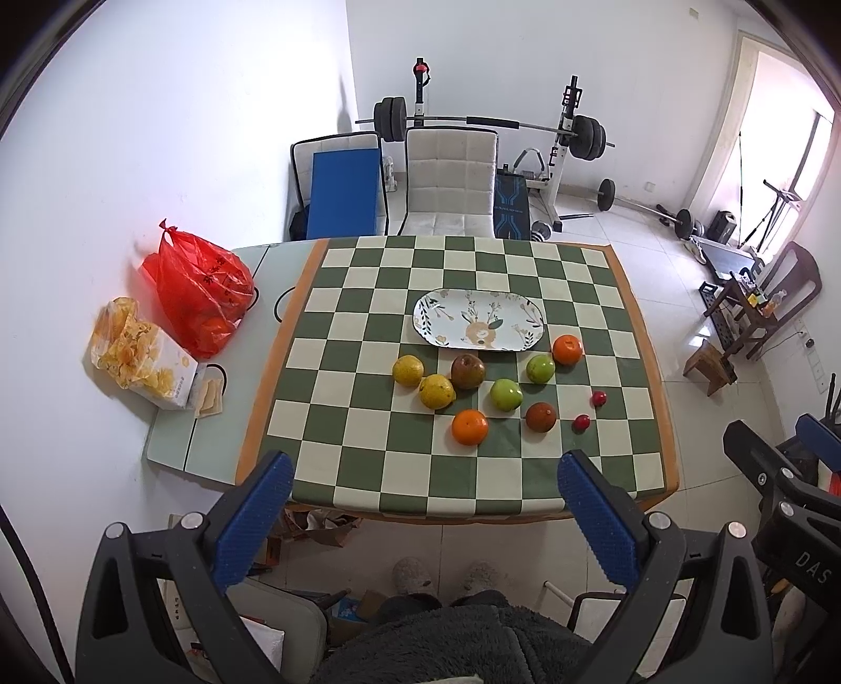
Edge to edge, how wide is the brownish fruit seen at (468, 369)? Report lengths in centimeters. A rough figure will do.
Probably around 6 cm.
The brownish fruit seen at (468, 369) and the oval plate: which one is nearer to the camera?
Going with the brownish fruit.
